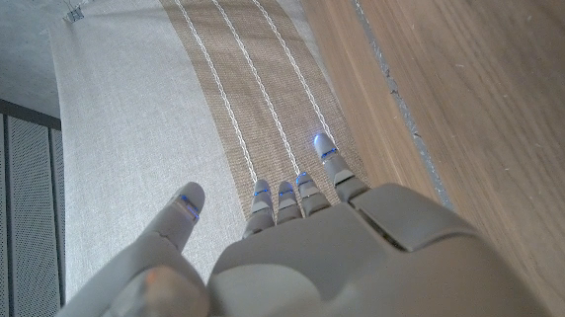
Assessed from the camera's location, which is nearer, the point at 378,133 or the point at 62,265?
the point at 378,133

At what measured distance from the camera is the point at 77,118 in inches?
27.21

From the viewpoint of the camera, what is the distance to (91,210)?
1.972 ft

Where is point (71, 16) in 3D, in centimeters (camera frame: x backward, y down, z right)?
(-81.9, -48.1, -77.7)

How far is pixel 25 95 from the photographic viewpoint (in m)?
1.165

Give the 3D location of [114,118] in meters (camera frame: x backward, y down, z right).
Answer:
(-0.674, -0.113, -0.516)

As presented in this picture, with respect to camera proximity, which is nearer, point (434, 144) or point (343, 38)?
point (434, 144)

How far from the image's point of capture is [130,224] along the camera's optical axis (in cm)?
57.5

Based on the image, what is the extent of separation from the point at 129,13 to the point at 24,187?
104.5cm

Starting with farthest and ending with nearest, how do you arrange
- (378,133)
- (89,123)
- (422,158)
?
(89,123), (378,133), (422,158)

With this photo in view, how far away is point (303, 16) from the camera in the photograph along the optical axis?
0.651 meters

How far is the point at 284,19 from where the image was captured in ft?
2.166

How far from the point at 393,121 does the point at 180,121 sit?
55.2 centimetres

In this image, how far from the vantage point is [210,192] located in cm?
56.3

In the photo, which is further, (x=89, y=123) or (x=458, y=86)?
(x=89, y=123)

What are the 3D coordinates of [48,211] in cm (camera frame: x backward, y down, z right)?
(-117.3, 26.6, -126.3)

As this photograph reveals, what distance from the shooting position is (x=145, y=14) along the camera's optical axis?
30.16 inches

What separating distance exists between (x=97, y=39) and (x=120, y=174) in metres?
0.485

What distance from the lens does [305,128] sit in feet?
1.876

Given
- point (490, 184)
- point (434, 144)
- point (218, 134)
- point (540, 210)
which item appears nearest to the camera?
point (540, 210)

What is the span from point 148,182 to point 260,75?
1.350 feet

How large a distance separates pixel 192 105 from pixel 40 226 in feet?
3.904

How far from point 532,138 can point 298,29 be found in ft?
1.994
